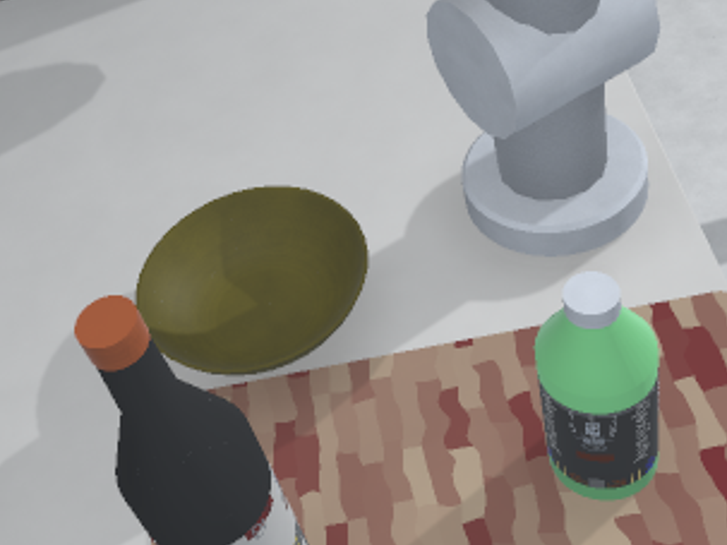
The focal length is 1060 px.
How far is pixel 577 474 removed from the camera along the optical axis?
689 millimetres

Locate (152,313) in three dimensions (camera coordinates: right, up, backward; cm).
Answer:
(-16.6, -3.3, -83.0)

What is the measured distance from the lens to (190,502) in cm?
52.7

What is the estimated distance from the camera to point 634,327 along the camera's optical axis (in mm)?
618

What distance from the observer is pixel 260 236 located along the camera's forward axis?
889 millimetres

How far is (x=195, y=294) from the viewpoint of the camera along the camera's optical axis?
868mm

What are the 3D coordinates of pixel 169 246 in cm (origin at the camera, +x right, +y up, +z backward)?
(-16.0, 2.1, -86.6)

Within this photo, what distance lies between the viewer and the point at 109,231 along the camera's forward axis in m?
0.953

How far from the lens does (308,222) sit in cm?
87.4

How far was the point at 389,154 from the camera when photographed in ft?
3.108

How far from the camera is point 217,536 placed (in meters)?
0.548
